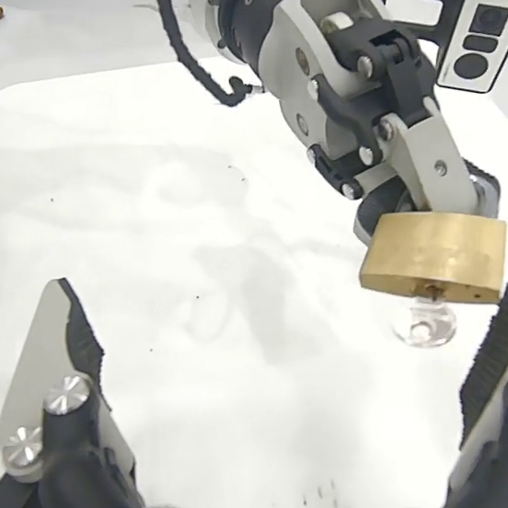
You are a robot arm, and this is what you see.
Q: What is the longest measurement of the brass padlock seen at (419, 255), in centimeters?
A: 4.5 centimeters
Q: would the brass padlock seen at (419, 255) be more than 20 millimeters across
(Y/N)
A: Y
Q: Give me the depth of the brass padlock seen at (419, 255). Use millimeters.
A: 153 millimeters
